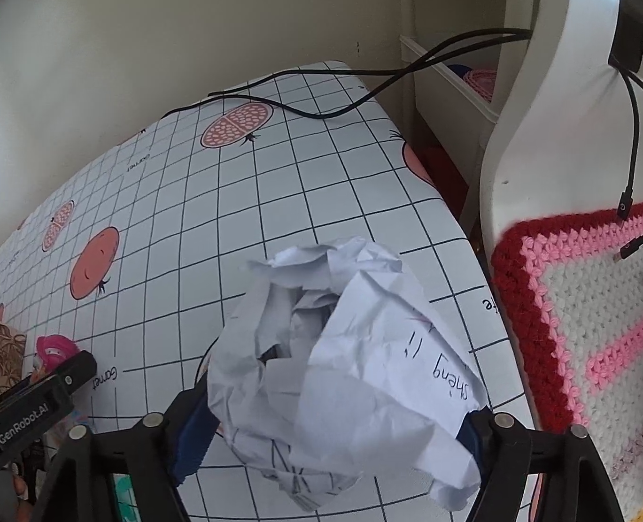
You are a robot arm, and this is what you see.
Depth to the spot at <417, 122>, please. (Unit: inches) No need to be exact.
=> Approx. 15 inches
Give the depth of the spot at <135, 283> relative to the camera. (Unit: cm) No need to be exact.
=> Approx. 17 centimeters
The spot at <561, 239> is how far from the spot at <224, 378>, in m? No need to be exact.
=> Approx. 0.19 meters
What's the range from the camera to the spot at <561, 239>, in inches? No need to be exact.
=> Approx. 5 inches
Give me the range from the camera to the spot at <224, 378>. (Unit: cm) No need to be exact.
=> Approx. 8 centimeters
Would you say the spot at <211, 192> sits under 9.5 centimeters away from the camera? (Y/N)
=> N
